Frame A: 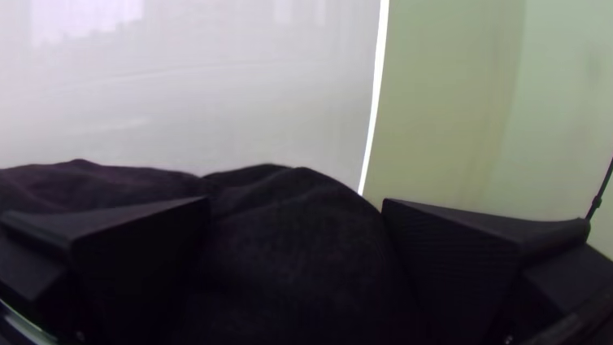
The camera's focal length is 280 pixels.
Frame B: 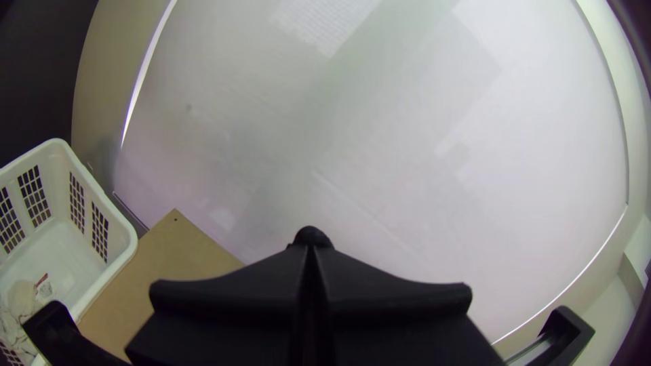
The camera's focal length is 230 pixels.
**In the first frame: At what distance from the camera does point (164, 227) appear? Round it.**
Along the camera's viewing axis, point (164, 227) is 7 centimeters out.

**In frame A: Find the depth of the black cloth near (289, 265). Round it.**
The distance between the lens and the black cloth near (289, 265) is 9 centimeters.

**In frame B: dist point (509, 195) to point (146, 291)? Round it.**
Going straight from point (509, 195) to point (146, 291) covers 85 centimeters.

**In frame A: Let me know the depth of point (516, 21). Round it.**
The estimated depth of point (516, 21) from the camera is 83 centimeters.

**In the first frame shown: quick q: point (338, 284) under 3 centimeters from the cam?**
Nope

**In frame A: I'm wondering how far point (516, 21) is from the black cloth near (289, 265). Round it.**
In the real scene, the black cloth near (289, 265) and point (516, 21) are separated by 136 centimeters, point to point.

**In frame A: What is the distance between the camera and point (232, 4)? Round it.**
The z-distance from the camera to point (232, 4) is 36 centimeters.

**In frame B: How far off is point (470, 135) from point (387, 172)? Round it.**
The straight-line distance between point (387, 172) and point (470, 135) is 21 centimeters.

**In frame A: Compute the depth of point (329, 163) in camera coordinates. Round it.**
Point (329, 163) appears at a camera distance of 61 centimeters.

